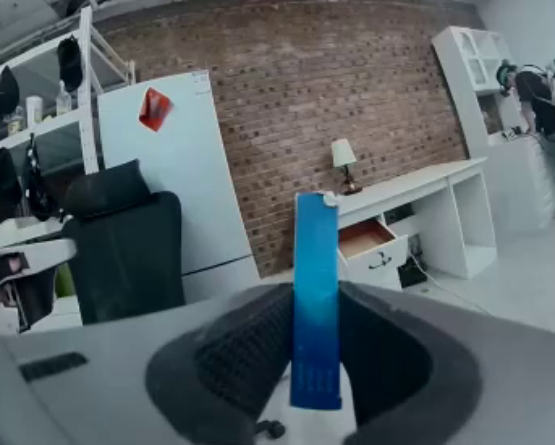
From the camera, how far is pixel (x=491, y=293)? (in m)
Roughly 1.062 m from the viewpoint.
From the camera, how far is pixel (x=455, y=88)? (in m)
Roughly 1.588 m from the viewpoint.
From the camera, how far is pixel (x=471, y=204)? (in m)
Roughly 1.392 m from the viewpoint.
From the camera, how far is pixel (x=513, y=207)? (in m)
Roughly 1.482 m from the viewpoint.
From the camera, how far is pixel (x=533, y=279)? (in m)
Roughly 0.937 m from the viewpoint.
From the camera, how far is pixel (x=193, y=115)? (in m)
Roughly 0.943 m from the viewpoint.
